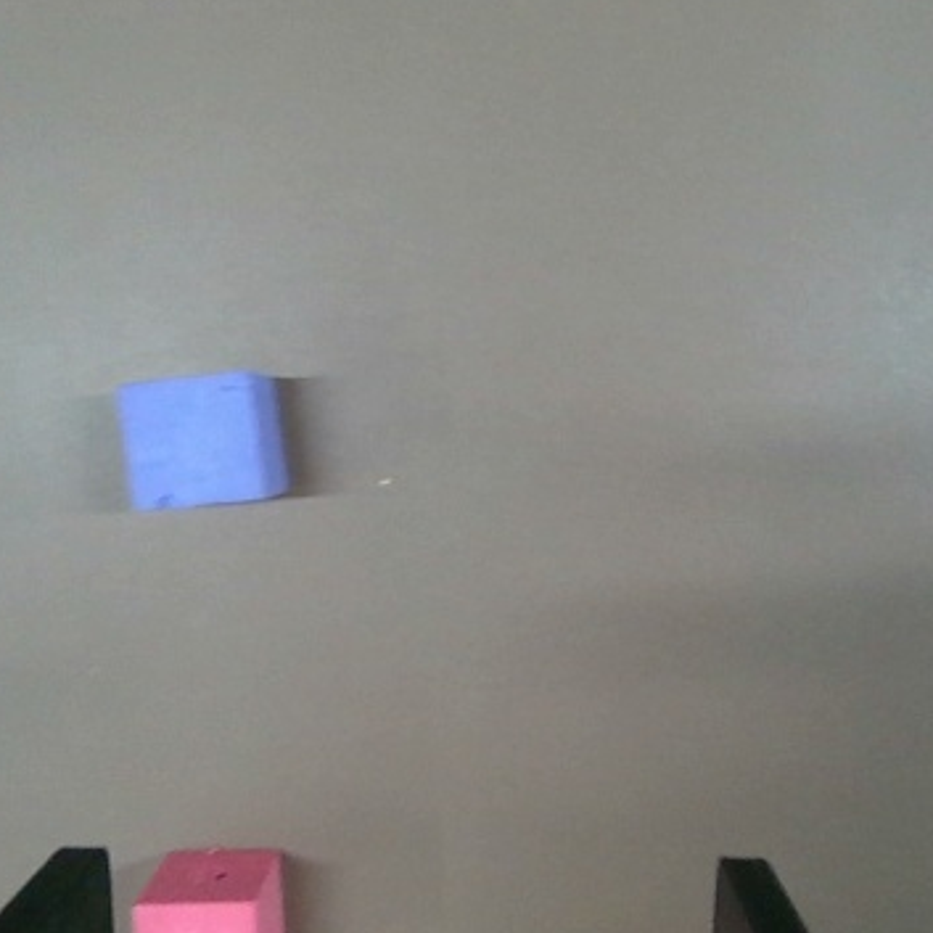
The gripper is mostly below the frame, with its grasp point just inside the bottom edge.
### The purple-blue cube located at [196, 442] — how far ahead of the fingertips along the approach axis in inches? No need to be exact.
12

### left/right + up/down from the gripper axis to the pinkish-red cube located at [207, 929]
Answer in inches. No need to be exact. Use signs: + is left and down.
[5, 6]

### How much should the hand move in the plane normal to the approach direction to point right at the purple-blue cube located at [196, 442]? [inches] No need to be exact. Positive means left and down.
[5, -3]

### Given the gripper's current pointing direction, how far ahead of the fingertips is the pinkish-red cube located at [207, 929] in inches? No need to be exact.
12

